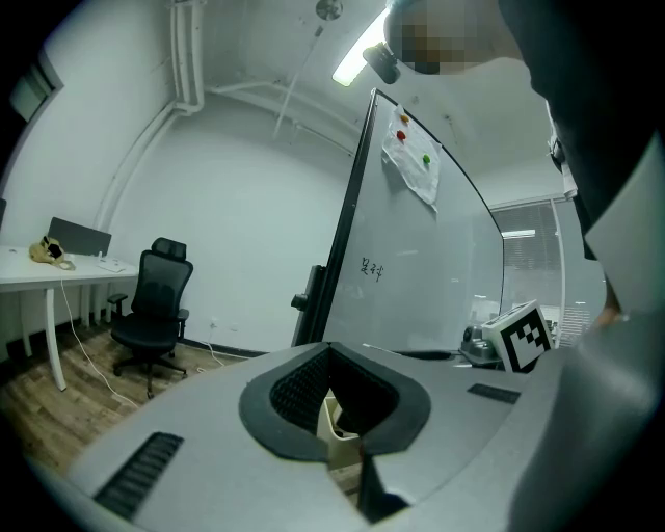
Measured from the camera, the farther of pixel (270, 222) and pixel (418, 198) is pixel (270, 222).
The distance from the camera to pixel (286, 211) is 1.78 m.
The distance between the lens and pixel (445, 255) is 0.35 m.
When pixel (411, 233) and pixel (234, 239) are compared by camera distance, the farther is pixel (234, 239).
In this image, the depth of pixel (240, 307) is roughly 1.57 m.
